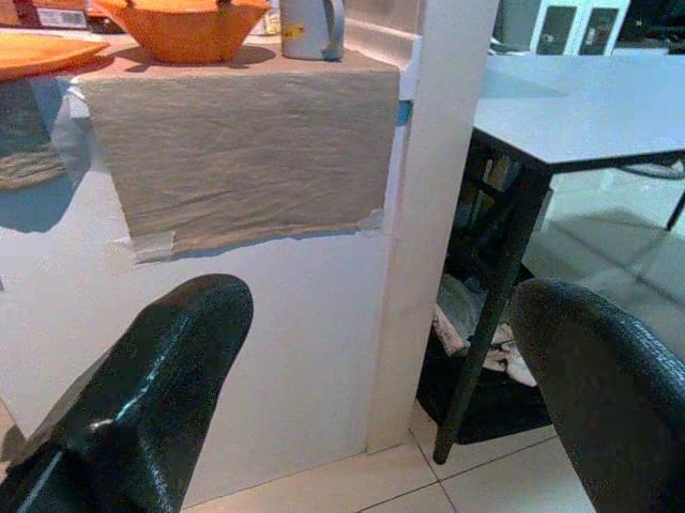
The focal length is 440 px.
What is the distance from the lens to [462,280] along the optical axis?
3.150 ft

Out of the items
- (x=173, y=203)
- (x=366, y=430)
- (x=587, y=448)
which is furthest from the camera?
(x=366, y=430)

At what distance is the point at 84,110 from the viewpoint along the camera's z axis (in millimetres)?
392

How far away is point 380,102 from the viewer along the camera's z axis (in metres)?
0.494

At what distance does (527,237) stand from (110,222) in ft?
1.692

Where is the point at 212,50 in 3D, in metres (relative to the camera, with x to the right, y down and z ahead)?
(-0.140, -0.214, 0.452)

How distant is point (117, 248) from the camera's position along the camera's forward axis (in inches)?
19.17

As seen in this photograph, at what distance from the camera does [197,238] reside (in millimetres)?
512

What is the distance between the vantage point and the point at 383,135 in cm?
52.0

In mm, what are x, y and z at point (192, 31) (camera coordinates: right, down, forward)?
(-151, -220, 423)

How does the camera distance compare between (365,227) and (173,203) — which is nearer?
(173,203)

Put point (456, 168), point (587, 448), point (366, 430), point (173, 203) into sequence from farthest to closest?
1. point (366, 430)
2. point (456, 168)
3. point (173, 203)
4. point (587, 448)

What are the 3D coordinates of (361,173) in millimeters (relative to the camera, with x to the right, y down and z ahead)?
(18, -101, 540)

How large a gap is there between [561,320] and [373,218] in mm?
513

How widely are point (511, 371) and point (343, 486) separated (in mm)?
397

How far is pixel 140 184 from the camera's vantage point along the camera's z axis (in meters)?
0.450

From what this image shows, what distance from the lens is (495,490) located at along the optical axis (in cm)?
85.5

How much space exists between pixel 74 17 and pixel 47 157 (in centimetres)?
43.6

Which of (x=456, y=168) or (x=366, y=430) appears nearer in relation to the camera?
(x=456, y=168)

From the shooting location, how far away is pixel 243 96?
43.7 centimetres

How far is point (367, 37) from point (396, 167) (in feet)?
0.597

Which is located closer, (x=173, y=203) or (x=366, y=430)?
(x=173, y=203)

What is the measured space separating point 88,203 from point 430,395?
73.3cm
